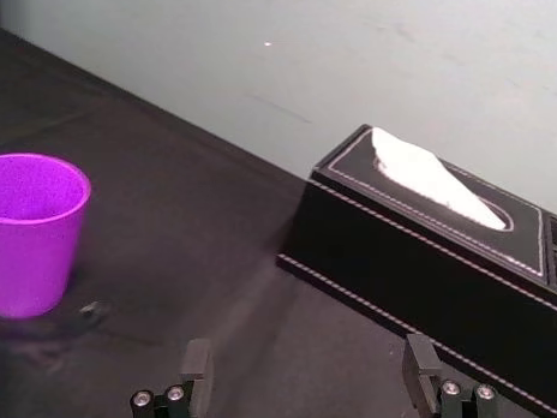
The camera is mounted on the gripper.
As far as I can tell, point (x=353, y=13) is 66.1 centimetres from the camera.
In this image, the depth of point (x=118, y=22) is roughly 84.8 centimetres.
The distance from the camera to point (x=519, y=254) comes out to 31.9 centimetres.
In camera coordinates, point (x=414, y=221) has a depth of 31.5 centimetres.
Point (x=501, y=250) sits 31.5 centimetres from the camera.
Looking through the camera, point (x=257, y=386) is about 28.8 centimetres away.
The distance from the camera to point (x=4, y=191) comes out to 27.5 centimetres.
